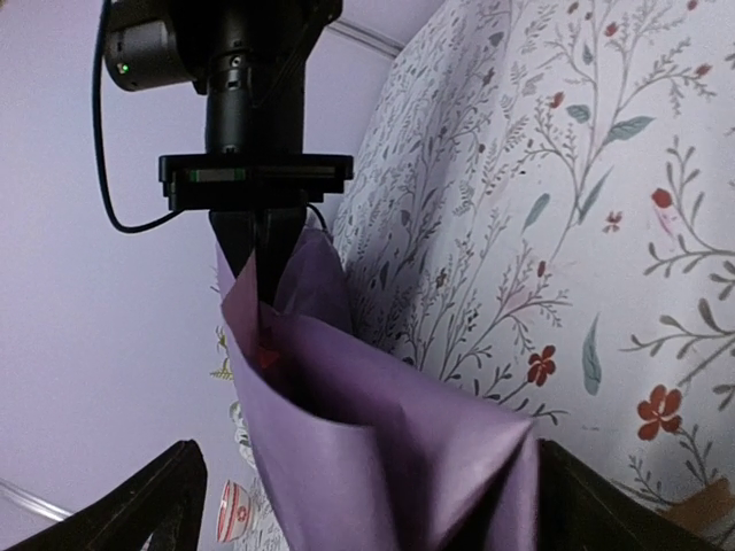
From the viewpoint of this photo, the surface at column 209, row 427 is 27.0 in away.
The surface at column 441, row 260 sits 11.0 in from the camera.
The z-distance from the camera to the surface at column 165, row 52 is 7.0 in.
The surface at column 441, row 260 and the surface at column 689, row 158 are 7.3 in apart.
